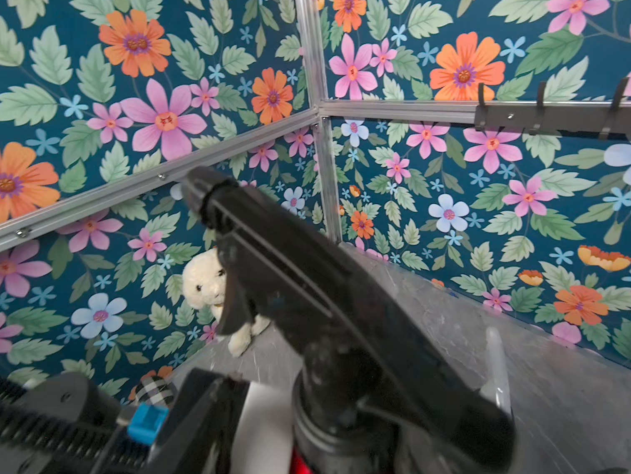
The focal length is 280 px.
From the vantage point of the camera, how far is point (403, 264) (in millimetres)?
803

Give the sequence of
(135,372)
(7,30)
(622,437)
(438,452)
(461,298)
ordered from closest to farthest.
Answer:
(438,452)
(7,30)
(622,437)
(135,372)
(461,298)

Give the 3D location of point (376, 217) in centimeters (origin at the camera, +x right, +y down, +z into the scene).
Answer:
(16.9, -5.1, 79.4)

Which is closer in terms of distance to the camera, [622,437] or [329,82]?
[622,437]

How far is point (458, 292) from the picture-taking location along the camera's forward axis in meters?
0.708

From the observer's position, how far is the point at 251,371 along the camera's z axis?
1.952 feet

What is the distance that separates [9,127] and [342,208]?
2.375 feet

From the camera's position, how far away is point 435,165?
0.613 meters

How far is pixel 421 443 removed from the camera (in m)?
0.072

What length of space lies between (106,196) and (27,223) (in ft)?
0.346

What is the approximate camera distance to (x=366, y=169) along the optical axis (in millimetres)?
742

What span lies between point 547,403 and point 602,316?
180mm

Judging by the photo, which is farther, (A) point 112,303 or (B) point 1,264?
(A) point 112,303

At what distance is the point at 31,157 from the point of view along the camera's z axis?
15.33 inches

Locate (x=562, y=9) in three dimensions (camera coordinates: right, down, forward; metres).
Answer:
(0.324, -0.279, 0.387)

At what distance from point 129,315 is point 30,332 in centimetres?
14.8

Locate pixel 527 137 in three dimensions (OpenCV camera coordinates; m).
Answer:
(0.348, -0.153, 0.484)

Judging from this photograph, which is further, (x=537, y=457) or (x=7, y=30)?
(x=537, y=457)

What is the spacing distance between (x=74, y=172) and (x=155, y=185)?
11.8cm

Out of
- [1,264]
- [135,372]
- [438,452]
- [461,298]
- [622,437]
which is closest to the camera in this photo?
[438,452]

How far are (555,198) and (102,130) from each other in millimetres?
764

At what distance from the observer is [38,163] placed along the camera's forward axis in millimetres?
396

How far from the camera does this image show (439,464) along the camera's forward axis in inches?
2.57
